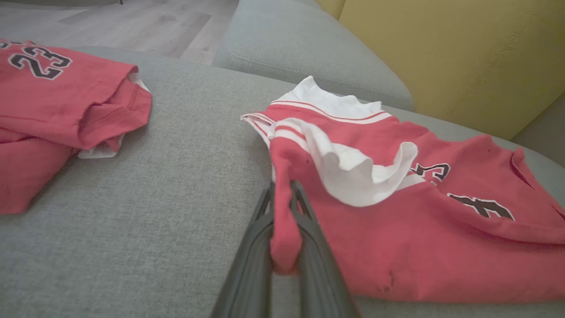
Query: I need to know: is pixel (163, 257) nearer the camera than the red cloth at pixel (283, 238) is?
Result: no
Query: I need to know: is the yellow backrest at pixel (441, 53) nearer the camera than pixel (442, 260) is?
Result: no
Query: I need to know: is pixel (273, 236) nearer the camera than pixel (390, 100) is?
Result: yes
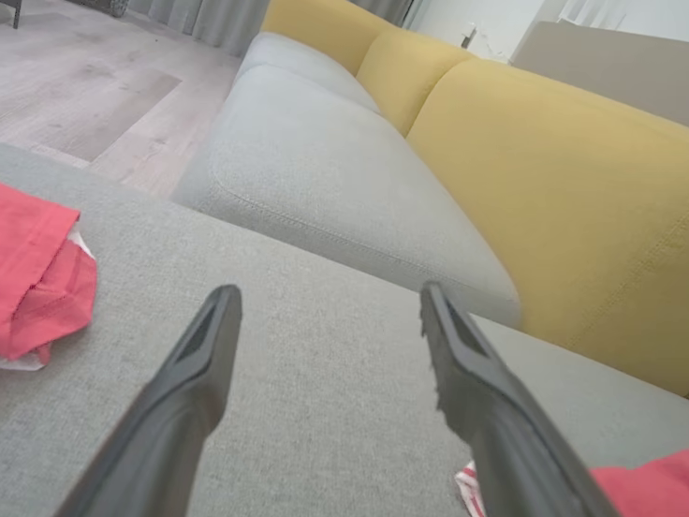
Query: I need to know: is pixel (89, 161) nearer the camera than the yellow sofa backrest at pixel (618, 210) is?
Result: no
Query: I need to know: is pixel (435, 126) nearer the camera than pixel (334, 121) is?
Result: no
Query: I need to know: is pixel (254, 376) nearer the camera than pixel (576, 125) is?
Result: yes
